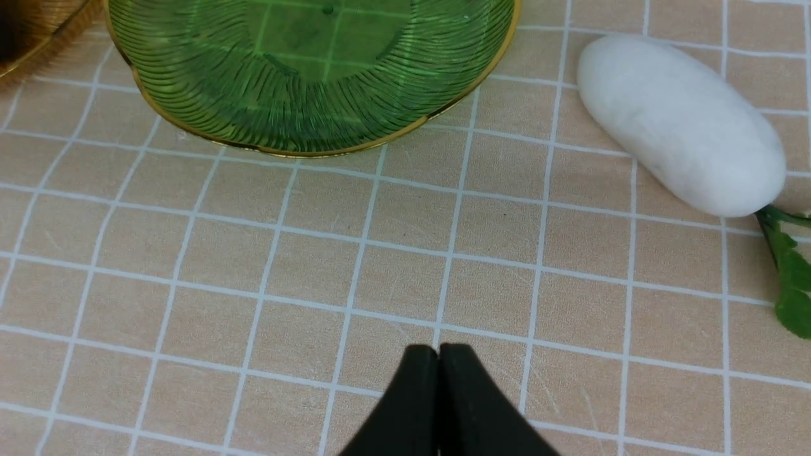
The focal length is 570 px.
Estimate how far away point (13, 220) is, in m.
0.337
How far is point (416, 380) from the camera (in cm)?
9.3
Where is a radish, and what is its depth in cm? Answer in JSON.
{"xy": [678, 120], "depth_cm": 30.6}
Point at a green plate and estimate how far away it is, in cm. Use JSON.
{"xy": [305, 76], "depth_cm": 36.8}
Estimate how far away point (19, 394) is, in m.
0.310
